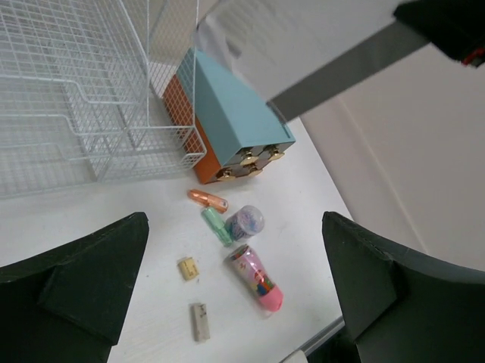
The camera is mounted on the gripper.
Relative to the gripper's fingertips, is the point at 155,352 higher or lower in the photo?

lower

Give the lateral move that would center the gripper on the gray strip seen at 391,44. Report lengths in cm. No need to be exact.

right by 16 centimeters

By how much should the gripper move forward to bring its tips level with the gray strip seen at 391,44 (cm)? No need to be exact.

23 centimeters

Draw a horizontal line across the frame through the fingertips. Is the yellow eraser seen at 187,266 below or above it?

below

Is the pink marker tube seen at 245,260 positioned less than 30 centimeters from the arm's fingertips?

no

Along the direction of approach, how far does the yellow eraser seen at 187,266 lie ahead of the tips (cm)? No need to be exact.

13 centimeters

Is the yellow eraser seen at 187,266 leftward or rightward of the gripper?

left

